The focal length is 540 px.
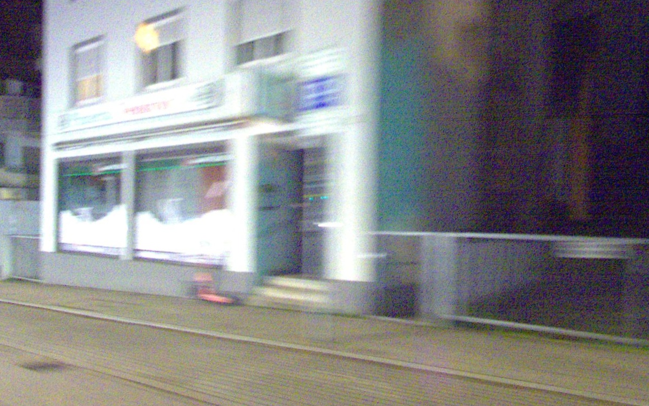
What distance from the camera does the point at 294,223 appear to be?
36.9ft

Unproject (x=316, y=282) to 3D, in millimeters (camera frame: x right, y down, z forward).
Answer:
(-149, 1417, 9908)

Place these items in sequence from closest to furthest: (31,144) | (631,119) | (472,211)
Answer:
(472,211) → (31,144) → (631,119)

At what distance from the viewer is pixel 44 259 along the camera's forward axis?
17.2 metres

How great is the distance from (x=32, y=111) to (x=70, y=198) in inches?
396

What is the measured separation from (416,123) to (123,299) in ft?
23.4

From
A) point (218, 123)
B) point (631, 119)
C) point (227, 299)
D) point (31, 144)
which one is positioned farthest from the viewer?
point (631, 119)

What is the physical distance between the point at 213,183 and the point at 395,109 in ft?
13.3

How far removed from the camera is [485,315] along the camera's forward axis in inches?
359

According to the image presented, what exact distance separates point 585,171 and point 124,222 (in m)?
32.1

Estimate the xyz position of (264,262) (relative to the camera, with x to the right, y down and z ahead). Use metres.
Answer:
(-1.18, 1.13, 10.50)

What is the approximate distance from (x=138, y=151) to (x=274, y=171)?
12.0 ft

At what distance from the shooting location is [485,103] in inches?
526

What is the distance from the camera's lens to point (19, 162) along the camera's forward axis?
935 inches

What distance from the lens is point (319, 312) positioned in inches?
361

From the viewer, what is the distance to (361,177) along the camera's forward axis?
8934 millimetres

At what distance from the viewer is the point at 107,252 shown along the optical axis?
43.0 feet

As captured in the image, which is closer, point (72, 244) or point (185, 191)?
point (185, 191)

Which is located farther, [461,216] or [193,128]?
[461,216]

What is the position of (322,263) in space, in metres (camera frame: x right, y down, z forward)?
(-0.05, 1.35, 12.32)

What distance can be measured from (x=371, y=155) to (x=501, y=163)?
6.07 m

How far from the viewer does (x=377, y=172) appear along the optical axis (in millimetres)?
9148

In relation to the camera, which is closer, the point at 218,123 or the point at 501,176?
the point at 218,123
